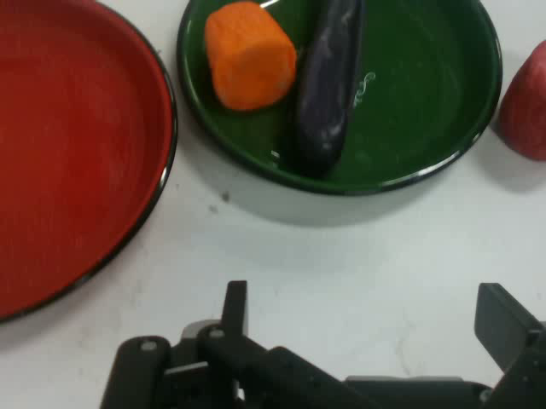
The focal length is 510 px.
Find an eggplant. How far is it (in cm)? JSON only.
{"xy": [330, 72], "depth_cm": 32.9}
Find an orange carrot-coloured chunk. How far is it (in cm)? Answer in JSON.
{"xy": [251, 51], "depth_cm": 31.8}
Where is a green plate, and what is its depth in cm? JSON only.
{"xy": [427, 95], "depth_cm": 37.4}
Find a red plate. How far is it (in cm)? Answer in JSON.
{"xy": [88, 110], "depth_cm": 36.1}
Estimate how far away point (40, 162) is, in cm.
34.6
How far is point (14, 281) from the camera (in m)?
0.308
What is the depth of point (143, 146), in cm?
34.6
